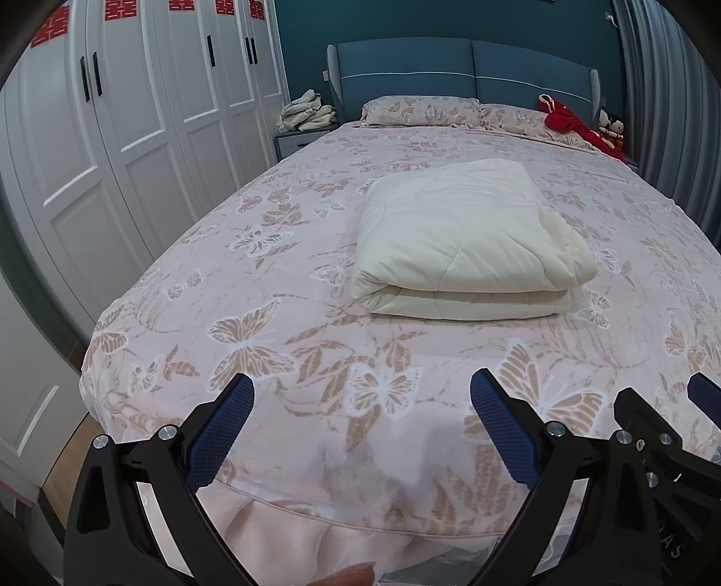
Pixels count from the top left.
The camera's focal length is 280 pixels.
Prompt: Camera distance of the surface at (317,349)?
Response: 10.9 in

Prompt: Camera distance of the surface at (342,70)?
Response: 56.0 in

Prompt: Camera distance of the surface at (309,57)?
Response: 59.2 in

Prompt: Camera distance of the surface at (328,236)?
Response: 17.9 in

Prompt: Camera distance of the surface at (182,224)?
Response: 43.2 in

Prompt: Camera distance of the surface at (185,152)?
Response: 40.1 in

